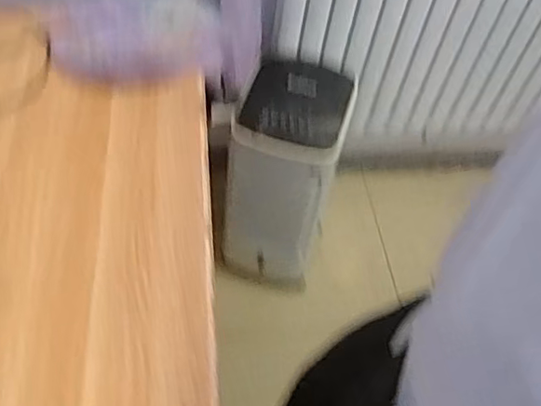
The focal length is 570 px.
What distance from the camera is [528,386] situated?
0.247 meters

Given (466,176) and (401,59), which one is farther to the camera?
(466,176)

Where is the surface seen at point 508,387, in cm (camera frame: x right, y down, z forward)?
(10.4, 8.0, 25.5)

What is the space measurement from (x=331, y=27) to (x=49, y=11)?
0.620 meters

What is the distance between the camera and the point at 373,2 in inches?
52.05

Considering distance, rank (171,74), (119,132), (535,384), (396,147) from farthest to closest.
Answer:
(396,147)
(171,74)
(119,132)
(535,384)

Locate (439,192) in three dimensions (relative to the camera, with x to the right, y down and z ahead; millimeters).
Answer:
(524, -34, 1785)

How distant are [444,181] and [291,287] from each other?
0.617 meters

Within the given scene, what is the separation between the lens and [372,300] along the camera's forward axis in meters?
1.646

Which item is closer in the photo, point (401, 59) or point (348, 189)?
point (401, 59)

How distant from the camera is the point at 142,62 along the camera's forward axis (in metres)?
1.100

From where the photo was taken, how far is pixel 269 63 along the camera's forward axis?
1.315m

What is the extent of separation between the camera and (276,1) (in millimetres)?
1251

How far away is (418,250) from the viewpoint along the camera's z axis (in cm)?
171.3

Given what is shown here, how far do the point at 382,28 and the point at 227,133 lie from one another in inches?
20.00

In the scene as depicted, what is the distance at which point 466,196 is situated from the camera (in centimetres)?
178.5

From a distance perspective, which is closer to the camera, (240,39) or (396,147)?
(240,39)

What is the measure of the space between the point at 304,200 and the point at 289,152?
0.395 m

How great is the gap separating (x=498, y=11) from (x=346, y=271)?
0.800 meters

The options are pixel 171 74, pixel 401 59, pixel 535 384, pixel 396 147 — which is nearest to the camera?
pixel 535 384

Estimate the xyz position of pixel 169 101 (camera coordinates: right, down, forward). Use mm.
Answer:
(-178, -181, 1000)

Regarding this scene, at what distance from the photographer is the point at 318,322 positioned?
1.622m

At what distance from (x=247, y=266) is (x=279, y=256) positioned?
0.295 ft
